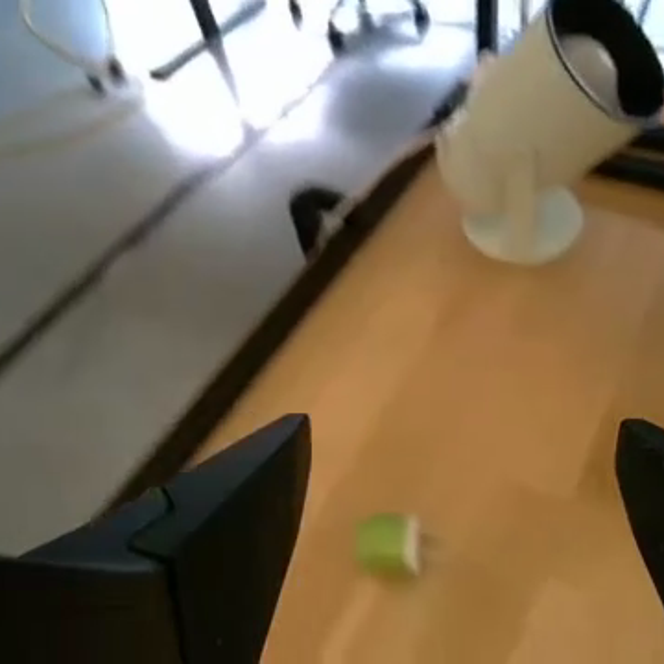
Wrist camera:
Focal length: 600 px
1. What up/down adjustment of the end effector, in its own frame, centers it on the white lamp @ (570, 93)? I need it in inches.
up: 2.8 in
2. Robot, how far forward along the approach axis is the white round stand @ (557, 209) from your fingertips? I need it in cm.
~43.1 cm
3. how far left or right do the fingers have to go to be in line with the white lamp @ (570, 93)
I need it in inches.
right: 3.5 in
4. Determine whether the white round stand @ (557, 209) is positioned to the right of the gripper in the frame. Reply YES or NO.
YES
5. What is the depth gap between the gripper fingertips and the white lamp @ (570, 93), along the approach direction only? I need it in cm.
~29.8 cm
